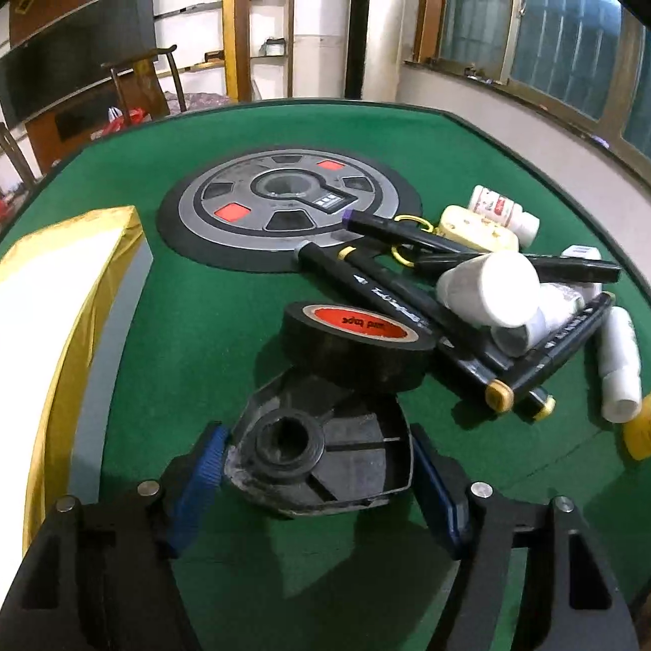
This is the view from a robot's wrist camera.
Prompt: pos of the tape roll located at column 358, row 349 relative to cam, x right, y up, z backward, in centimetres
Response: (1.4, -0.1, -9.7)

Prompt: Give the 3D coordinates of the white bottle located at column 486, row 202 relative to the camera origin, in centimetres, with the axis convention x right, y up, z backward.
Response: (14.4, 11.9, -20.5)

